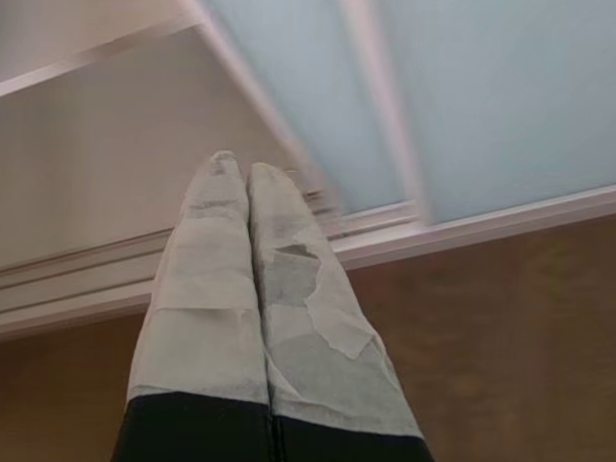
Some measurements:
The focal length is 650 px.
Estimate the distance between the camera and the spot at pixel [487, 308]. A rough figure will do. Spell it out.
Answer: ninety-three centimetres
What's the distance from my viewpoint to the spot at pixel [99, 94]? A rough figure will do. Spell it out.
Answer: one hundred five centimetres
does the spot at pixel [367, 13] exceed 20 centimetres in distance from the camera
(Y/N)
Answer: Y
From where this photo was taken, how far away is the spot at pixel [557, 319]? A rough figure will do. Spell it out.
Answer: ninety-two centimetres
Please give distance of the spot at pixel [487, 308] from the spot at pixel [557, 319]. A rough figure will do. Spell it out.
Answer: eight centimetres
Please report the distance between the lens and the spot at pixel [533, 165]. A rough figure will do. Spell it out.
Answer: seventy-three centimetres
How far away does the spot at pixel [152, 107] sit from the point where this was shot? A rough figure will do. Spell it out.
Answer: one hundred two centimetres
